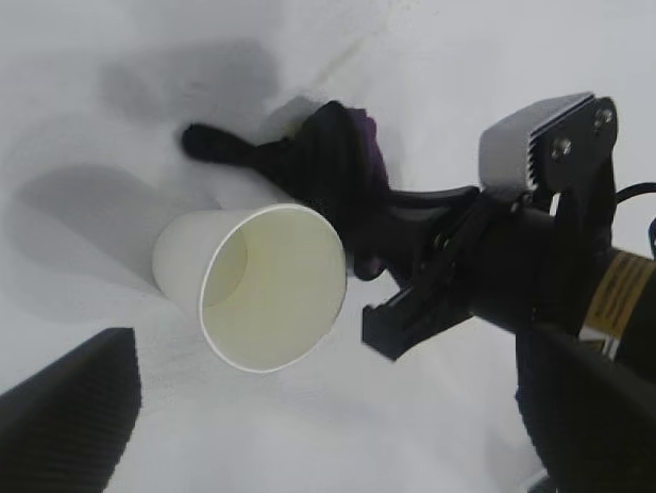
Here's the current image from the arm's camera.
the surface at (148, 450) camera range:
11.0 in
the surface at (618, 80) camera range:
19.2 in
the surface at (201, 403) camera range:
11.5 in
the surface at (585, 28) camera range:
17.5 in
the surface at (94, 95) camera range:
9.4 in
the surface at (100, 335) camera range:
4.4 in
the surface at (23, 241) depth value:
9.1 in
